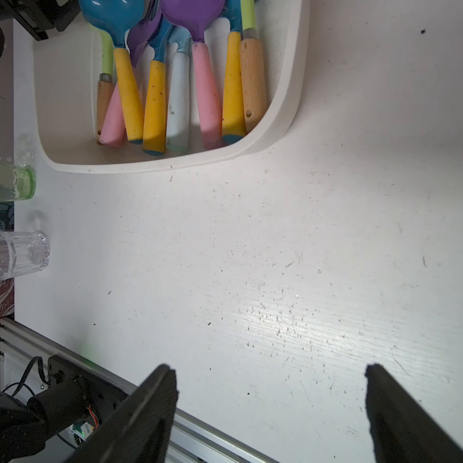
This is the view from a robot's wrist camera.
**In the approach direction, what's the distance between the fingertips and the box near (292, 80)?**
0.15 m

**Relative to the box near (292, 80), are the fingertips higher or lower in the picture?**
lower

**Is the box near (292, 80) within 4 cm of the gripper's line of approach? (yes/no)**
no

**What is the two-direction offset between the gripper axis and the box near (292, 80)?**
0.02 m right and 0.09 m up

